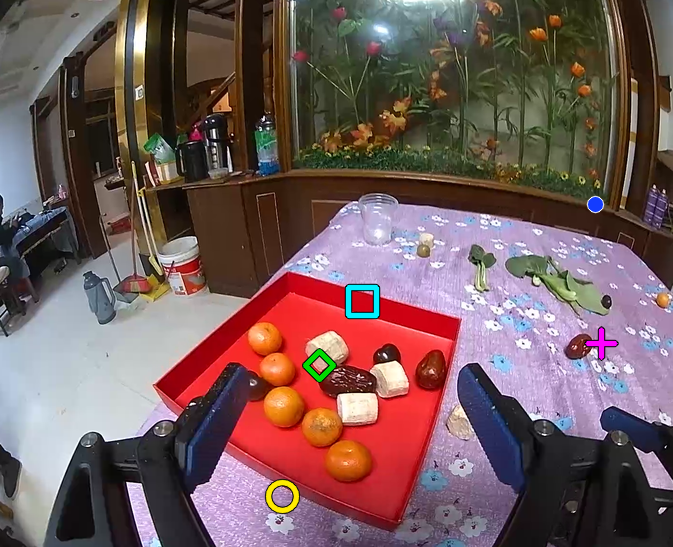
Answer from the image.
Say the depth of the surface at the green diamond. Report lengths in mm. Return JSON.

{"result_mm": 280}

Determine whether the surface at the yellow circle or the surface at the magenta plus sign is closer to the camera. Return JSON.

{"result": "surface at the yellow circle"}

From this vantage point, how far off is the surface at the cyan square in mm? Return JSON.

{"result_mm": 359}

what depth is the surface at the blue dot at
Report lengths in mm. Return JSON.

{"result_mm": 1032}

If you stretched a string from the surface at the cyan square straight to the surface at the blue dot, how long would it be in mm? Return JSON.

{"result_mm": 1495}

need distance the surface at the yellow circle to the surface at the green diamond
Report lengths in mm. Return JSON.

{"result_mm": 134}

